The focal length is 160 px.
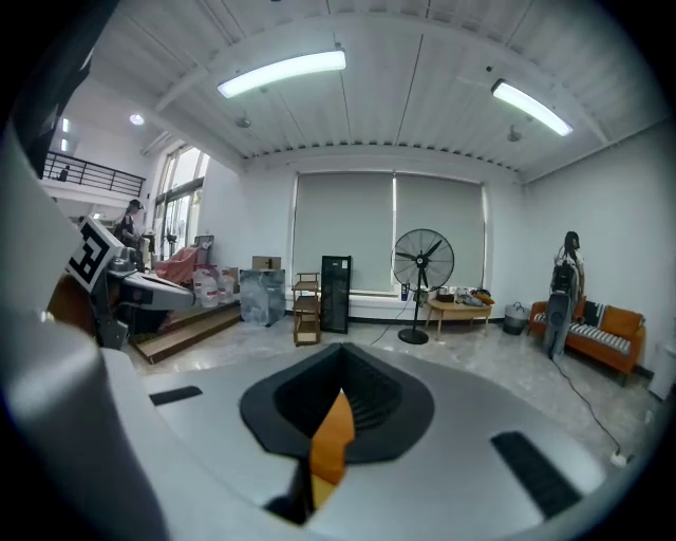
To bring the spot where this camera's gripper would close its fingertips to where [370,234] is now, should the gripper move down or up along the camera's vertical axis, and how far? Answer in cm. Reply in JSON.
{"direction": "up", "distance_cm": 60.5}

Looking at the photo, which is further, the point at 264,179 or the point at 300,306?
the point at 264,179

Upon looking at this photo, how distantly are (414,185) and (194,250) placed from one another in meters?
4.013

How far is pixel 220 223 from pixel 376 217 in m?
3.166

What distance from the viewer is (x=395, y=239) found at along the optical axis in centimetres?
257.0

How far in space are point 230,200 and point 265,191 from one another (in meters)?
0.872

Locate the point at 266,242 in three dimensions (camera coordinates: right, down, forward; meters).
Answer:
(-1.366, -0.441, 2.706)

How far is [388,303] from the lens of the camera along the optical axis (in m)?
2.423

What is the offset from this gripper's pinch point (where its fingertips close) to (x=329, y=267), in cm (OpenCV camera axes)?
(-16.3, -3.9, 197.7)

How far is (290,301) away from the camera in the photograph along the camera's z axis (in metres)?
2.653

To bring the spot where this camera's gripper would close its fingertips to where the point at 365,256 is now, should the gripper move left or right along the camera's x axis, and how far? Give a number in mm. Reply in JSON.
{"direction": "right", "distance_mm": 414}

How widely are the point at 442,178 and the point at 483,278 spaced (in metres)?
1.998

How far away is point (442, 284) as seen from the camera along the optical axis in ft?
5.519

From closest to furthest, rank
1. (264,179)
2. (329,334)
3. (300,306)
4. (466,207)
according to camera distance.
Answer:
(300,306), (329,334), (466,207), (264,179)

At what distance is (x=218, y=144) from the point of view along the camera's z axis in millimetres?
1839

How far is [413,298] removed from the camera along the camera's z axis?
2.428 meters

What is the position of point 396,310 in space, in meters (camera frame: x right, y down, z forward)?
(0.873, 0.693, 2.412)

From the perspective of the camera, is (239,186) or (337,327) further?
(239,186)

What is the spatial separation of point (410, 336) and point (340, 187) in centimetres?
262.3

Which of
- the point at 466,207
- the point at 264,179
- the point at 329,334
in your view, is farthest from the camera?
the point at 264,179

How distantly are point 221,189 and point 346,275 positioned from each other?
10.956 feet

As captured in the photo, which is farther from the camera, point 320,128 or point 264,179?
point 264,179

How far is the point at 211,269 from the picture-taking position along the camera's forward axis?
2.347 meters

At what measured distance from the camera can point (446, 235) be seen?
8.012ft

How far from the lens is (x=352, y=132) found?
1974mm

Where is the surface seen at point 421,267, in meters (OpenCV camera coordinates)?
(0.981, 0.014, 1.826)

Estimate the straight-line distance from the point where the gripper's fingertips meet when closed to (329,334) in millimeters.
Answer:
2132
